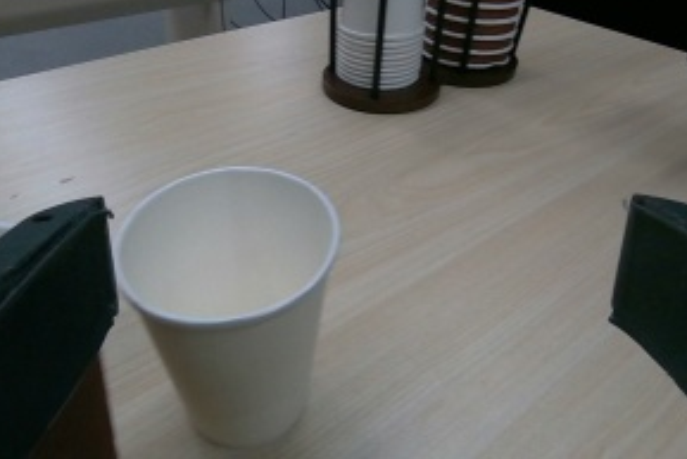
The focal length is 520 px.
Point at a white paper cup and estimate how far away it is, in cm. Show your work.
Pixel: (227, 239)
Edges: (191, 419), (242, 167)
Apparent span = sqrt((242 - 191)**2 + (419 - 167)**2) = 257 px
Physical span ~ 9.5 cm
Depth = focal length * physical span / apparent span = 520 * 9.5 / 257 = 19.2 cm
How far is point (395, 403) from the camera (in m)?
0.216
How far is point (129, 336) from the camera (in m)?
0.241
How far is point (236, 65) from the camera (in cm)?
51.4
